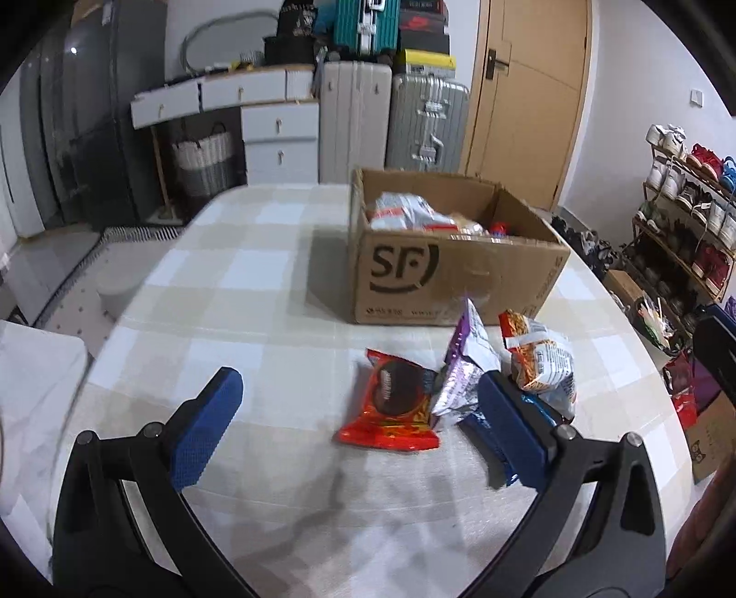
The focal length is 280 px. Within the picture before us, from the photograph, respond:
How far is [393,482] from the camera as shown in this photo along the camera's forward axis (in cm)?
14.3

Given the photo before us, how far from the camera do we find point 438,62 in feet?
3.50

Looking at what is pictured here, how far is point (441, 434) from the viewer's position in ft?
0.55

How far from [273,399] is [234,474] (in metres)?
0.06

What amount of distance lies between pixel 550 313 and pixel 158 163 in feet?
5.82

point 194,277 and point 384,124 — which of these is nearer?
point 194,277

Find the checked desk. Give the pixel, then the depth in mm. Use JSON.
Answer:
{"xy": [238, 294], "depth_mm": 263}

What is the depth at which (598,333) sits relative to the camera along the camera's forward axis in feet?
0.82

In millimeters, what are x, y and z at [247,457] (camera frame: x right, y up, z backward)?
(-72, -108, -146)

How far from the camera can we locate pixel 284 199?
45.9 centimetres

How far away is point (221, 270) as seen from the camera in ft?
0.96

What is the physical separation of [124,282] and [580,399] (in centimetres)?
118.1

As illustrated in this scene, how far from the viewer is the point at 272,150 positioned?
1.17 meters

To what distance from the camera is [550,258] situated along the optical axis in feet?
0.63

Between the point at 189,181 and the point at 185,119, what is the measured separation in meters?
0.38

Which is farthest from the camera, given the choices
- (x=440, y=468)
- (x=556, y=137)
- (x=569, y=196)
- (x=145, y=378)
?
(x=569, y=196)

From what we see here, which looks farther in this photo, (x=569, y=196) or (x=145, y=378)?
(x=569, y=196)

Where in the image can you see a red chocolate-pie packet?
[391,410]

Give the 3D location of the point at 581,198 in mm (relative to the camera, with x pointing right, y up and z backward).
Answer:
(2101, 852, -1979)
